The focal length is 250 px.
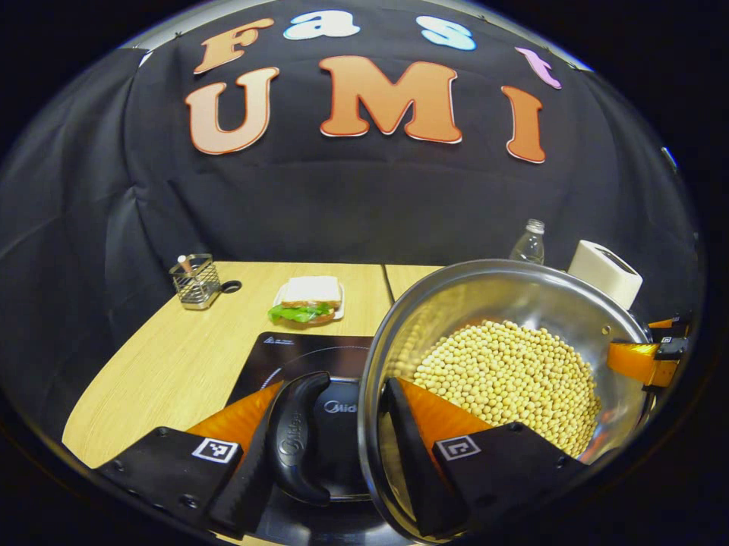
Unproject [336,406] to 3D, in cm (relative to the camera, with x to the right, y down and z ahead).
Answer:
(-2.5, 15.7, 21.3)

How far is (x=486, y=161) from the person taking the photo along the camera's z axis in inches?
19.68

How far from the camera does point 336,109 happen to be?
447mm

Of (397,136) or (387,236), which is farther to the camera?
(387,236)

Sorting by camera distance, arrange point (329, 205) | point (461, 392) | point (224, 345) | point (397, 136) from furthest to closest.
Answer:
1. point (329, 205)
2. point (397, 136)
3. point (224, 345)
4. point (461, 392)

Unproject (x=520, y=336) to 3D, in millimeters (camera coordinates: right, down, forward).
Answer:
(162, 71, 200)

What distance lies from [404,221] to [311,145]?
32.3cm

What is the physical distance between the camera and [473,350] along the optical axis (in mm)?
194

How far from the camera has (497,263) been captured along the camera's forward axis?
201mm

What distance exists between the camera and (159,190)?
1.671ft

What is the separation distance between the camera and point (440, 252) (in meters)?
0.659

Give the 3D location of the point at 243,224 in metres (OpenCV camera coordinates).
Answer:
(-0.350, -0.163, 0.624)

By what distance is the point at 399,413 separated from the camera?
3.70 inches

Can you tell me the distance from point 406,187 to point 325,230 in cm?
25.0

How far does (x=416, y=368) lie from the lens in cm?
17.9

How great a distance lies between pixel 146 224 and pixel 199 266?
40.9 centimetres

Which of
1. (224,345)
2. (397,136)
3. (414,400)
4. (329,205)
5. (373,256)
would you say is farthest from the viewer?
(373,256)

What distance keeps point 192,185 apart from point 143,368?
59.9 cm

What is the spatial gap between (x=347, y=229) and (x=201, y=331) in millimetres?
453

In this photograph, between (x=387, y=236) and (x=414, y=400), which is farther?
(x=387, y=236)

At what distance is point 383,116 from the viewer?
0.456 meters

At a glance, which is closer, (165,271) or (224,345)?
(224,345)

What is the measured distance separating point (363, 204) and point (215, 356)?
507 mm
